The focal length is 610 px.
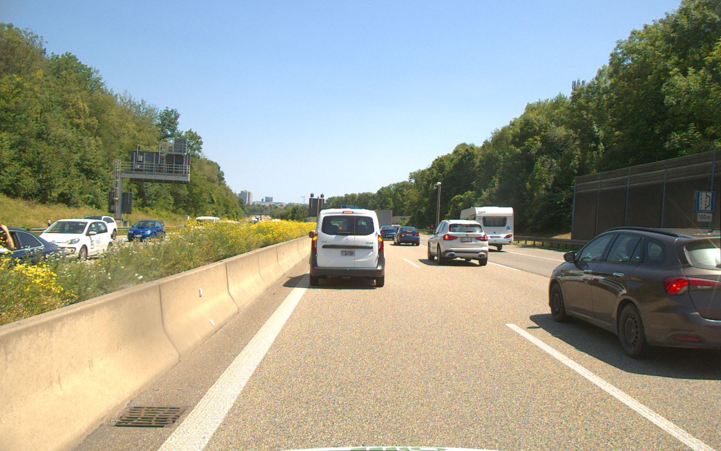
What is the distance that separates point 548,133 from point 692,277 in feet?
231

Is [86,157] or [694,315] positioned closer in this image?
[694,315]

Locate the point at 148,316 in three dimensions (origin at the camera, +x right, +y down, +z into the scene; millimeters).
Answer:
(-2153, 890, 5978)

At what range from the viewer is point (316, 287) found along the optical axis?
14087 mm

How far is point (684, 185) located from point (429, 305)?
73.1 feet

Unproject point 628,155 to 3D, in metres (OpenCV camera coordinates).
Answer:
(19.14, -4.58, 44.22)

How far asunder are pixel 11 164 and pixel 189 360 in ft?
201

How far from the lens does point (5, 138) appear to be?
5485 cm

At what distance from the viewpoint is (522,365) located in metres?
6.53

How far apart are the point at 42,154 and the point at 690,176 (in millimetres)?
59297

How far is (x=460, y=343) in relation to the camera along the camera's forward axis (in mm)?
7829

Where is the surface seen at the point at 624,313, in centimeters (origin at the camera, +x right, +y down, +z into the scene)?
(314, 106, 737)

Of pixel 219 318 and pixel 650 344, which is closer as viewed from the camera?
pixel 650 344

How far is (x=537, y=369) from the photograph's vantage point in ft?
21.3

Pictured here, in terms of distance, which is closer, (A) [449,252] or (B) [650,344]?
(B) [650,344]

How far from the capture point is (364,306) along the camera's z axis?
36.3 ft

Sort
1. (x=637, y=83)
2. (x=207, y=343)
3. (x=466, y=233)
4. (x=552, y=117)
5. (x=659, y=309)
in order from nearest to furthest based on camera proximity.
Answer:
(x=659, y=309)
(x=207, y=343)
(x=466, y=233)
(x=637, y=83)
(x=552, y=117)

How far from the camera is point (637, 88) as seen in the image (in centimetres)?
4510

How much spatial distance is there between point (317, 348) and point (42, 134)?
67.4 metres

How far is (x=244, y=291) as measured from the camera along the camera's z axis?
11167 mm

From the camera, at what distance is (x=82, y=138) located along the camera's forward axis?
79.7m

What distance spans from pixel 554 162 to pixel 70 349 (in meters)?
71.2

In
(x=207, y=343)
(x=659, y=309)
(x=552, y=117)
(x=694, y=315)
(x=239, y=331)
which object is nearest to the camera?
(x=694, y=315)
